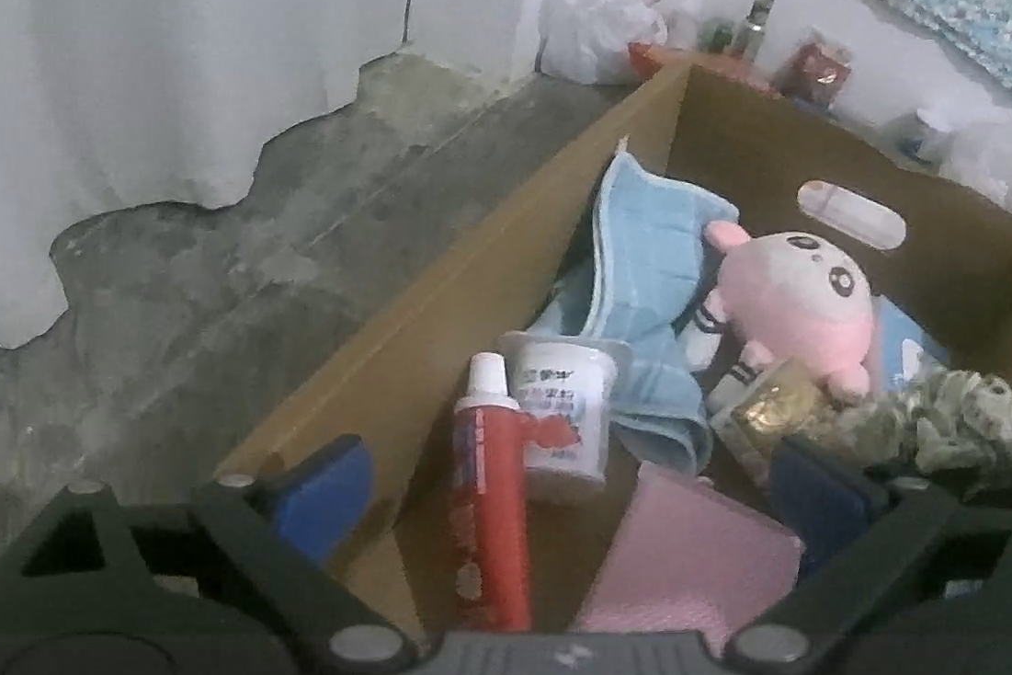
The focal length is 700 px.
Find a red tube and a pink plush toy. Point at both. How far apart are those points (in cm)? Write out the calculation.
Red tube: at (490, 521), depth ≈ 24.6 cm
Pink plush toy: at (791, 292), depth ≈ 35.0 cm
Difference across the image ≈ 16.7 cm
Depth difference = 35.0 − 24.6 = 10.4 cm
Distance = √(difference across the image² + depth difference²) = √(16.7² + 10.4²) = 19.7 cm
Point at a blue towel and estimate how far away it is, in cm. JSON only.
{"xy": [638, 284], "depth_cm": 35.3}
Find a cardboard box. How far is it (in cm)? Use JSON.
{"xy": [990, 284], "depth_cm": 39.4}
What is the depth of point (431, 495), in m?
0.291
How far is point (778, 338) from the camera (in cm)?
34.9
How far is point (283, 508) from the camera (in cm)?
10.0
